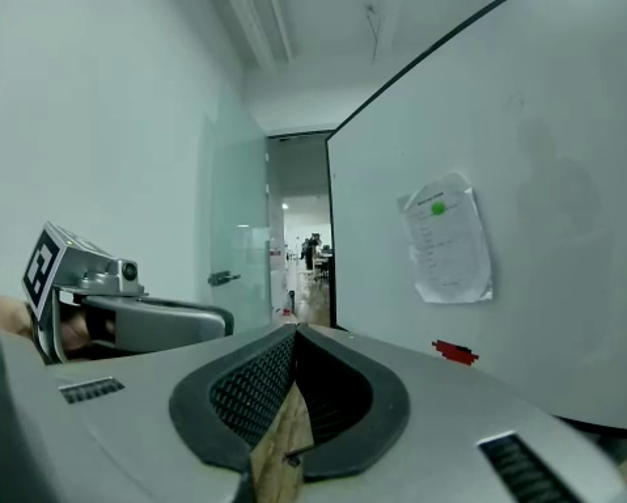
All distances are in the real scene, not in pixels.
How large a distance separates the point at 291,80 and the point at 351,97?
0.770 meters

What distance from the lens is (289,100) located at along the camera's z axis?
1813 millimetres

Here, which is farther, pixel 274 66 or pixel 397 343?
pixel 274 66

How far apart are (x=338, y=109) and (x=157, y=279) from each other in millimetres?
2199

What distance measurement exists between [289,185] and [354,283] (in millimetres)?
2426

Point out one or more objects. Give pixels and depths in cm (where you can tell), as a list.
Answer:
- lit corridor (301,237): 310.5 cm
- glass door (233,242)

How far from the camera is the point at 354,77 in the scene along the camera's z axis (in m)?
1.766

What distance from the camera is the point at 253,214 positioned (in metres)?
1.546

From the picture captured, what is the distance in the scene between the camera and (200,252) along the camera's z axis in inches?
48.54

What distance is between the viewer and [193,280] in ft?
3.766

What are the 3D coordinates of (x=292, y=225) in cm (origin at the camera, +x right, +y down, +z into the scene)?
(-33.1, -40.2, 309.0)

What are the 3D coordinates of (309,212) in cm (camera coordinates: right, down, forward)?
(-5.9, -60.7, 306.2)

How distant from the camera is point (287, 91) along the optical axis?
1818 mm

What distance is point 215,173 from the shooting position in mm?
1029

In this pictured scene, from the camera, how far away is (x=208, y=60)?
3.711 ft

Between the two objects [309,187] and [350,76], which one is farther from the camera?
[309,187]

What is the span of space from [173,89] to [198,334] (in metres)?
1.569
